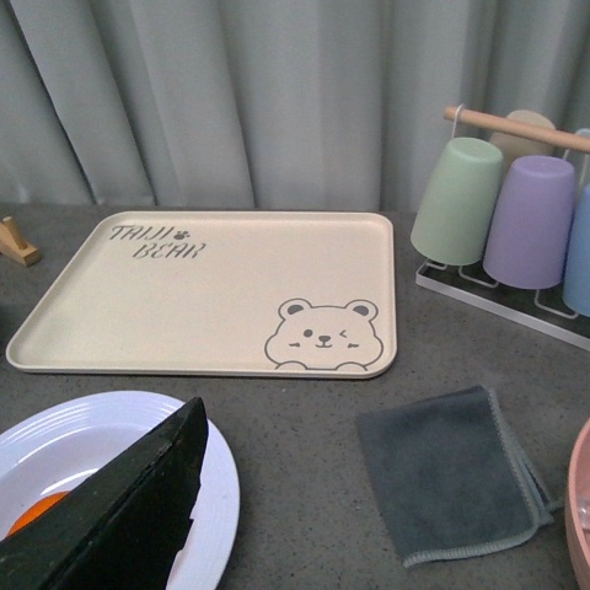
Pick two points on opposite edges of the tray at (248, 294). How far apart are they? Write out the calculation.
True size ≈ 39.0 cm
Edges: (48, 290), (393, 296)
Size in the image = √((393 - 48)² + (296 - 290)²) = 345 px
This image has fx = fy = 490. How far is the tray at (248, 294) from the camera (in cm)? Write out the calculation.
Depth = focal length × true size / size in the image = 490 × 39.0 / 345 = 55.4 cm
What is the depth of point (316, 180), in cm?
65.9
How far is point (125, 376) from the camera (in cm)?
47.0
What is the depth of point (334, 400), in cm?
44.4
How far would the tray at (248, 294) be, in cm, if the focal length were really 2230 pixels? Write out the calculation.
Depth = focal length × true size / size in the image = 2230 × 39.0 / 345 = 252.1 cm
